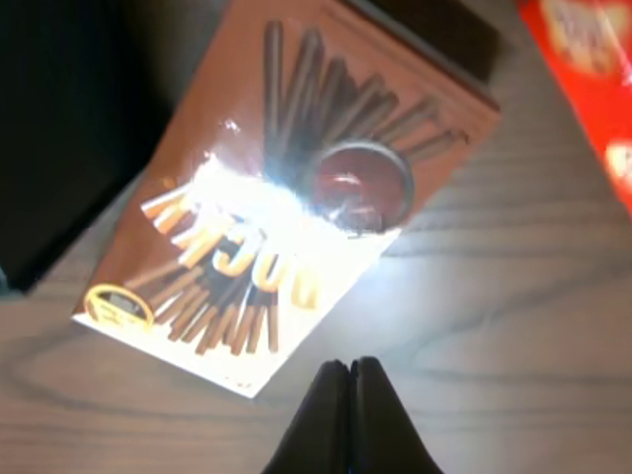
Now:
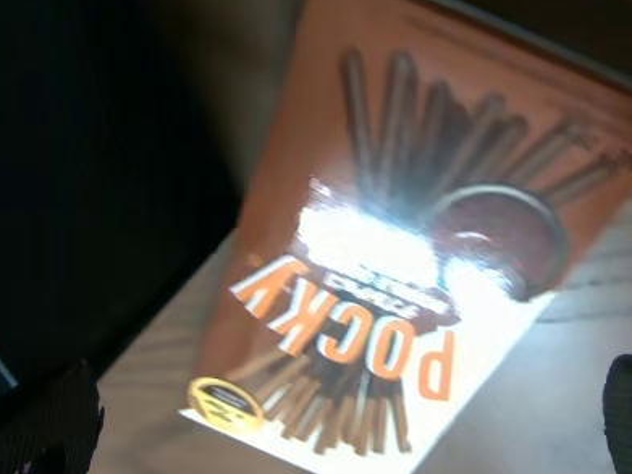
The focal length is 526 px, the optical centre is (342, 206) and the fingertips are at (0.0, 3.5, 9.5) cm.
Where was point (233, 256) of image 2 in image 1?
[149, 179]
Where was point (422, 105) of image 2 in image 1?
[324, 74]
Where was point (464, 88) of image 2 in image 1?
[356, 66]
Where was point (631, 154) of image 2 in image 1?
[465, 132]
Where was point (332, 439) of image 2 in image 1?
[213, 341]
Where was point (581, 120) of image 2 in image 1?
[435, 103]
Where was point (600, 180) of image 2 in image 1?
[442, 148]
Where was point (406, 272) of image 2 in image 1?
[293, 204]
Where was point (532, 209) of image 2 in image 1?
[393, 164]
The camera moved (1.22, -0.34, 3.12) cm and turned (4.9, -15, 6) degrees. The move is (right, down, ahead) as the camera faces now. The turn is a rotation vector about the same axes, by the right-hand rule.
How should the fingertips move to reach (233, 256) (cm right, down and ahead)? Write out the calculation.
Match in image 1: (149, 179)
Lens distortion: small
Without the rotation = (149, 179) rotated by (-4.9, 15, -6) degrees = (295, 237)
Shift in x = 295 - 233 = 62 px
Pixels from centre = 295 - 342 = -47 px
Depth = (focal length * move right - pixels from centre * move ahead) / shift = (526 * 1.22 - (-47) * 3.12) / 62 = (641.72 - (-146.64)) / 62 = 788.36 / 62 = 12.7 cm
Right of the camera = (x - centre x) * depth / focal length = (233 - 342) * 12.7 / 526 = -2.6 cm
Down from the camera = (y - centre y) * depth / focal length = (256 - 206) * 12.7 / 526 = 1.2 cm
Offset = (right, down, depth) - fingertips = (-2.6, 1.2, 12.7) - (0.0, 3.5, 9.5) = (-2.6, -2.3, 3.2) cm
Between the fingers? no
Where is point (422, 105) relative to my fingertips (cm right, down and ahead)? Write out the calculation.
Match in image 1: (324, 74)
Lens distortion: small
Without the rotation = (324, 74) rotated by (-4.9, 15, -6) degrees = (451, 114)
Shift in x = 451 - 422 = 29 px
Pixels from centre = 451 - 342 = 109 px
Depth = (focal length * move right - pixels from centre * move ahead) / shift = (526 * 1.22 - 109 * 3.12) / 29 = (641.72 - 340.08) / 29 = 301.64 / 29 = 10.4 cm
Right of the camera = (x - centre x) * depth / focal length = (422 - 342) * 10.4 / 526 = 1.6 cm
Down from the camera = (y - centre y) * depth / focal length = (105 - 206) * 10.4 / 526 = -2.0 cm
Offset = (right, down, depth) - fingertips = (1.6, -2.0, 10.4) - (0.0, 3.5, 9.5) = (1.6, -5.5, 0.9) cm
Between the fingers? no
